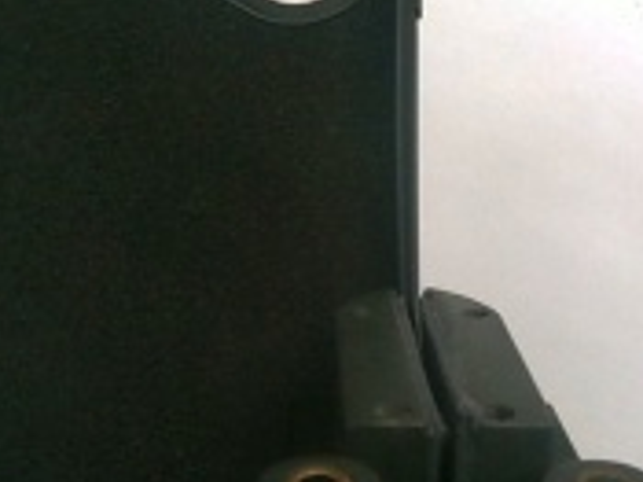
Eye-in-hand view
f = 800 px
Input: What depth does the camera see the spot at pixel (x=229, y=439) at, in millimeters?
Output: About 94 millimeters
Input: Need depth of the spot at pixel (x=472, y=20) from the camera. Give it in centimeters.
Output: About 31.9 centimeters
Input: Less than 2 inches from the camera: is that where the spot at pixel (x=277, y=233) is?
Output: No
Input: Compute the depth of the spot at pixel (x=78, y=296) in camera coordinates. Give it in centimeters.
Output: About 9.9 centimeters
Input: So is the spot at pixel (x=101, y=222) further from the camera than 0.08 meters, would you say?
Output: Yes
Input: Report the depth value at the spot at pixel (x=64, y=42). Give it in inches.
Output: About 4.2 inches
